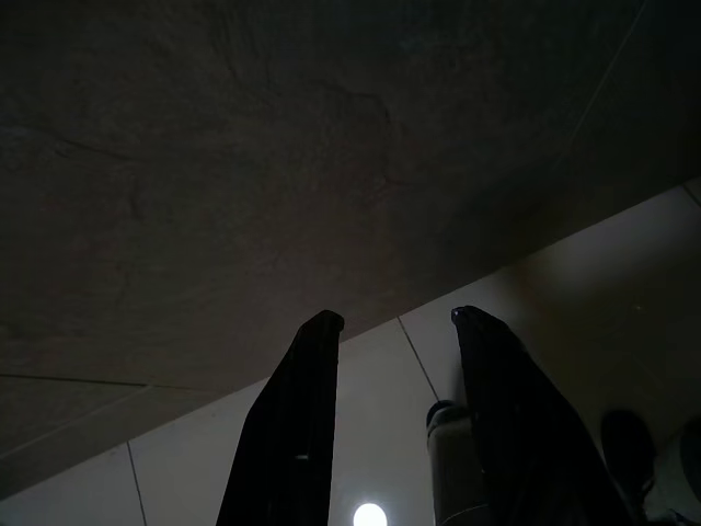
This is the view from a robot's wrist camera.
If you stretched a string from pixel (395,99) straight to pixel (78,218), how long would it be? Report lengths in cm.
Straight line: 16.5 cm.
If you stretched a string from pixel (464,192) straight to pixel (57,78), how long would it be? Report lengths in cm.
Straight line: 28.6 cm.
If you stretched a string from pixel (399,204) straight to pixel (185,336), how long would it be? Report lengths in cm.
Straight line: 22.2 cm.
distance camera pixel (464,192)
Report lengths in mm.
Maybe 362 mm.
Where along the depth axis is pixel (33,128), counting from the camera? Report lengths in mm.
161 mm.
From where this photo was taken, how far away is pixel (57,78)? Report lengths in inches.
5.9 in or so.
